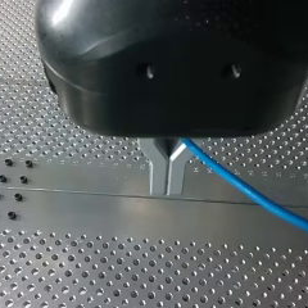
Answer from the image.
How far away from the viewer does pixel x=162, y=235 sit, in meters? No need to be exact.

Roughly 0.50 m from the viewpoint.

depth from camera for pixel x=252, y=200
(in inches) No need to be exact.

22 in, roughly.

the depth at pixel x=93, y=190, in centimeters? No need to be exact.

Maybe 54 cm.

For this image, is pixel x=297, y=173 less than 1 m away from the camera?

yes

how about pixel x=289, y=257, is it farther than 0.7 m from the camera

no

